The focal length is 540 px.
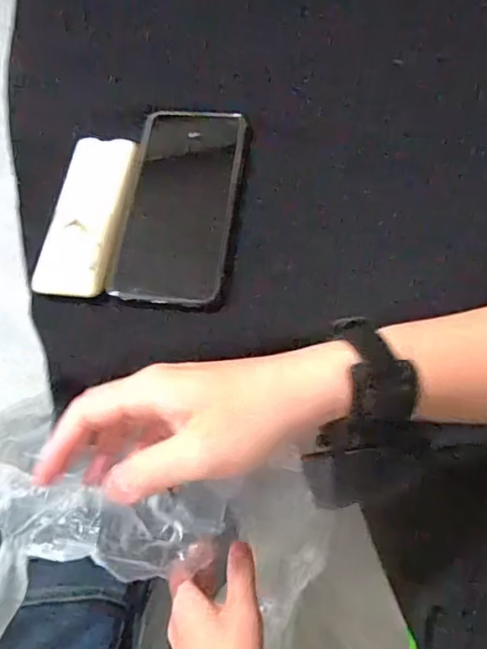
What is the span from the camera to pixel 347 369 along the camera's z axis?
27.2cm

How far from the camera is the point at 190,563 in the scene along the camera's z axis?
445 mm

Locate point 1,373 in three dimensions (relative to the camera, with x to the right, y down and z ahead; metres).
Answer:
(-0.520, 0.105, 1.161)

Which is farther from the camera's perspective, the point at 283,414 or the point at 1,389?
the point at 1,389

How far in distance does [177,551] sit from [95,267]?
0.245 metres

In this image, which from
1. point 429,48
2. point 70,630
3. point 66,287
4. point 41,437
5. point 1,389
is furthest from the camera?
point 1,389

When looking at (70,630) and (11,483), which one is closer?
(11,483)

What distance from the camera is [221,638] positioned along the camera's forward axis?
379mm

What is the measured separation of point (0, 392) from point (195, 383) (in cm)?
101.1

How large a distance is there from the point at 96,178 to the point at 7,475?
24.4 cm

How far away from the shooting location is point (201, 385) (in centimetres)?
26.8

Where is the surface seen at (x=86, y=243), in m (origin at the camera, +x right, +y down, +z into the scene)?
(-0.107, -0.055, 0.370)

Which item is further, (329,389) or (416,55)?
(416,55)

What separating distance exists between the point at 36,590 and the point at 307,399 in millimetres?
405

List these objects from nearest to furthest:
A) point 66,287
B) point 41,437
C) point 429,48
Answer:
1. point 66,287
2. point 41,437
3. point 429,48

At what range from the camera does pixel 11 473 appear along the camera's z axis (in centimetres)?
43.1

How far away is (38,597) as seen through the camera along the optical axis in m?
0.514

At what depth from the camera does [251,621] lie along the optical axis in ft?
1.282

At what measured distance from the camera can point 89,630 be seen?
1.682ft

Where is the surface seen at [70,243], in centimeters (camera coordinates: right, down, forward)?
(-11.7, -5.5, 37.0)

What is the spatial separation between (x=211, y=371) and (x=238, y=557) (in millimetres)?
223

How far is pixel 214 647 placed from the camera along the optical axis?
0.376 metres

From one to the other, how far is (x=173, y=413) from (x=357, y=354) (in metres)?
0.097
